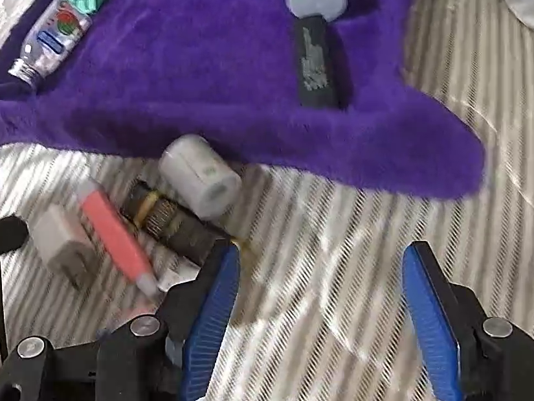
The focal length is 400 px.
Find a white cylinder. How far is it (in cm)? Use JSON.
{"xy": [207, 185], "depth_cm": 17.5}
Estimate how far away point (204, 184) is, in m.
0.17
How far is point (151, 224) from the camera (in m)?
0.19
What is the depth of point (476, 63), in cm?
22.3
